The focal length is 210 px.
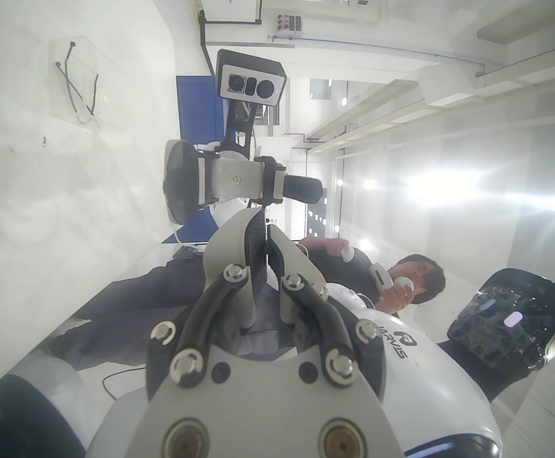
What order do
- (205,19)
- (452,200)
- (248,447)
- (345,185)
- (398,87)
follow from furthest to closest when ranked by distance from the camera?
1. (345,185)
2. (398,87)
3. (452,200)
4. (205,19)
5. (248,447)

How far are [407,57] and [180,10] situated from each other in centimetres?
425.4

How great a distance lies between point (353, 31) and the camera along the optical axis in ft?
12.21

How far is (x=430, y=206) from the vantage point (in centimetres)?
480.2

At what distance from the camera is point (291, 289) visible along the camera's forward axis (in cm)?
8.6

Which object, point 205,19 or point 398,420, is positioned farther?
point 205,19

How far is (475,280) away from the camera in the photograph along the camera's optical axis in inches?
156.08

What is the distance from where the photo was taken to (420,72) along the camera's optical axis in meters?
4.22

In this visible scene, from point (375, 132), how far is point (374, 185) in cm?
159.9

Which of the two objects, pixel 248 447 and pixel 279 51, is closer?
pixel 248 447

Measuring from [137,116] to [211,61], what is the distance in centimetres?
495.3

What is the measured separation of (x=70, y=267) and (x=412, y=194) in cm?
634.4

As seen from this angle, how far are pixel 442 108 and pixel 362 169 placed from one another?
2.50m

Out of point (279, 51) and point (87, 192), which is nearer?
point (87, 192)

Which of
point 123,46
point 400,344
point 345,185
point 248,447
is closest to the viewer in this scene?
point 248,447

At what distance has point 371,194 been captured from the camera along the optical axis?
6.27 m

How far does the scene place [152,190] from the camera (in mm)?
490

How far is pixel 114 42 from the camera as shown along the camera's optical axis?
1.076ft

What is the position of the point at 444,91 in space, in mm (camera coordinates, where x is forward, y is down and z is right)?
(3858, -2756, 3505)

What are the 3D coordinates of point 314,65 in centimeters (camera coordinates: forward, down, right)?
(420.1, -342.1, 93.8)

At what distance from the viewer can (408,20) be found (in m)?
3.62

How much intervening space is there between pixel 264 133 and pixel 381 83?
3589mm

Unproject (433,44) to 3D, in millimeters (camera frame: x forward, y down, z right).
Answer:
(3774, -3734, 3307)
